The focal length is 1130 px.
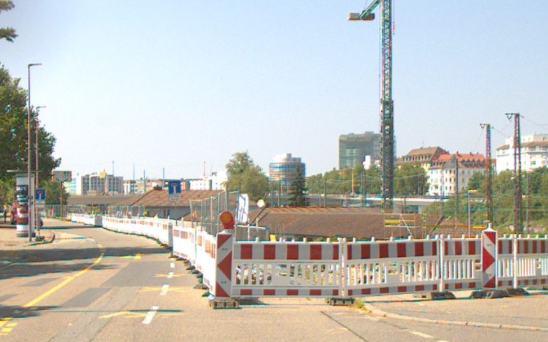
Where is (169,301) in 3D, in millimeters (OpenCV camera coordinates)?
(-1825, 2181, 19627)

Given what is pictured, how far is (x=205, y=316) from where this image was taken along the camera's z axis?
55.3ft

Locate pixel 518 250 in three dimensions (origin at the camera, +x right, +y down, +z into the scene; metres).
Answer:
(4.70, 1.48, 22.21)

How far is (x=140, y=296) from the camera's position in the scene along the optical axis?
21083 mm

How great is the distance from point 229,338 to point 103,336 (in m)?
1.61

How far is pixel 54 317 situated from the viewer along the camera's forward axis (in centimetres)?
1672

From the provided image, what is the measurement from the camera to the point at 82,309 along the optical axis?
18.1 m

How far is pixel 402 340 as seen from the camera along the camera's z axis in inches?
543

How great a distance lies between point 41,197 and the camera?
66.8m

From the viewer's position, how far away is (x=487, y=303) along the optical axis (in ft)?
61.6

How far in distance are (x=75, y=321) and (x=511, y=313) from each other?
6459mm

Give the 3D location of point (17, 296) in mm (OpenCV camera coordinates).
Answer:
(-5036, 2342, 21811)

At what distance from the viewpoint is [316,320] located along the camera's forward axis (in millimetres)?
16553

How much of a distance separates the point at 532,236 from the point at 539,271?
765 millimetres

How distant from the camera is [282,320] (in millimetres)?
16363
